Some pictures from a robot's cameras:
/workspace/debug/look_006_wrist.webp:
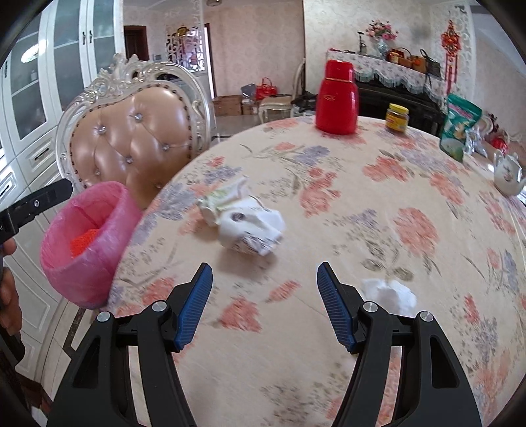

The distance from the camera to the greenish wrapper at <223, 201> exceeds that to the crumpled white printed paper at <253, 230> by 6 centimetres.
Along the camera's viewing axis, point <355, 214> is 29 centimetres out.
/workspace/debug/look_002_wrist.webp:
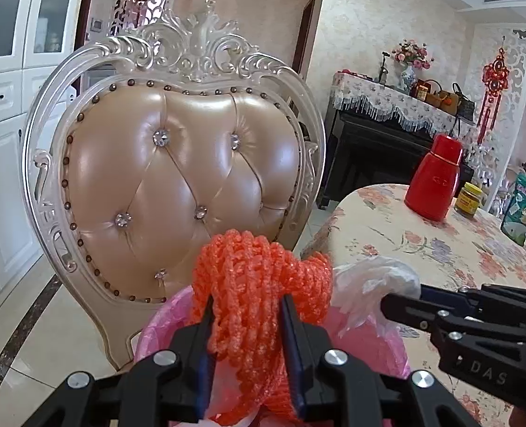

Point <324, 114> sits 264 centimetres from the camera.
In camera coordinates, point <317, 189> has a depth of 60 centimetres.
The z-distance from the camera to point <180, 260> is 45 centimetres.
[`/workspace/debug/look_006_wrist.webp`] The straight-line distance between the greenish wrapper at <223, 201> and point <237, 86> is 410 centimetres.
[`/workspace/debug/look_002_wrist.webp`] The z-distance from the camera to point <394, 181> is 249 centimetres.
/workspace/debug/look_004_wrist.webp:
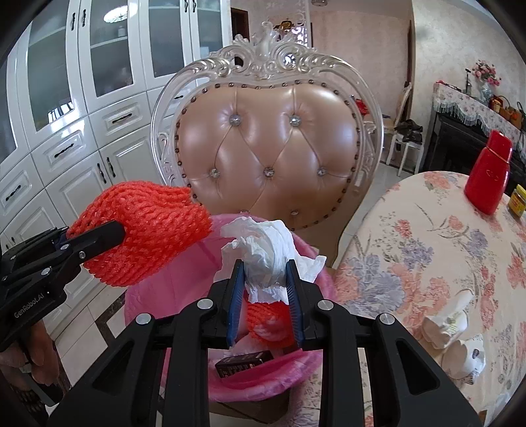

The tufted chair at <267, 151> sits 41 centimetres from the camera.
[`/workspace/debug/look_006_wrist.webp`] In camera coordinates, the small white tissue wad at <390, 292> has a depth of 14 centimetres.
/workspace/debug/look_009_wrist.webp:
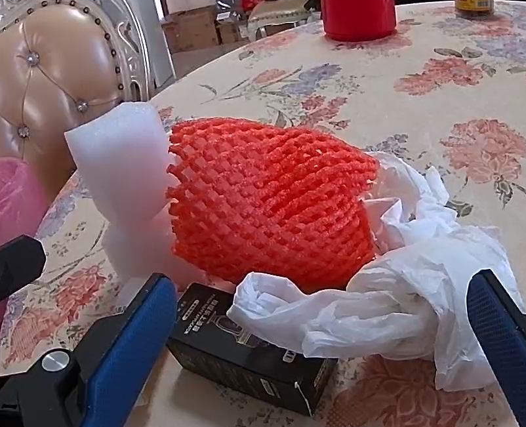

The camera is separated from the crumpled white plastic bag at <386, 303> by 16 centimetres.
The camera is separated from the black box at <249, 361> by 18 centimetres.
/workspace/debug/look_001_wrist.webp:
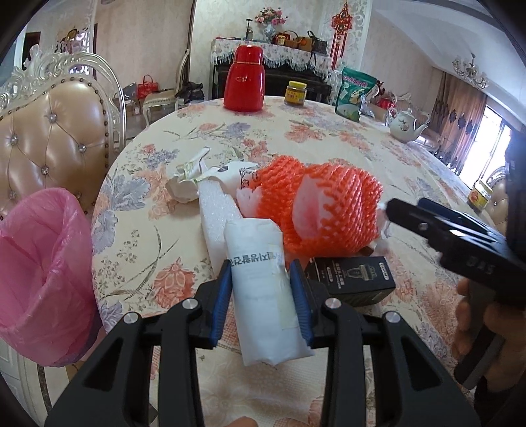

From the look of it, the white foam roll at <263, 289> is 10 centimetres from the camera.
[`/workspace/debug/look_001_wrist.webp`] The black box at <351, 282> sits 15 centimetres from the camera.
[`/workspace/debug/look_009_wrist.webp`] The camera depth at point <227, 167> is 20 centimetres.
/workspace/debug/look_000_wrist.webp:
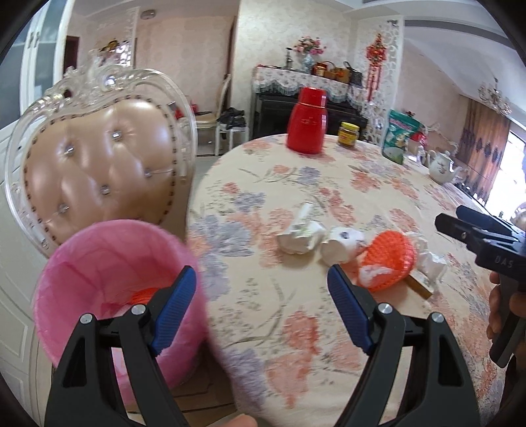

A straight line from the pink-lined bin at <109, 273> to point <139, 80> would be 45 centimetres long.
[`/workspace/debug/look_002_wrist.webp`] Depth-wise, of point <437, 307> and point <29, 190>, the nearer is point <437, 307>.
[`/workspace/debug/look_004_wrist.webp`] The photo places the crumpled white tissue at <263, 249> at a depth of 11 centimetres.
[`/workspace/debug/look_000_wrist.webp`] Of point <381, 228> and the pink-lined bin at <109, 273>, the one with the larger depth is point <381, 228>.
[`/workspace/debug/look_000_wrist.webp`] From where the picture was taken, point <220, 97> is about 235 centimetres away.
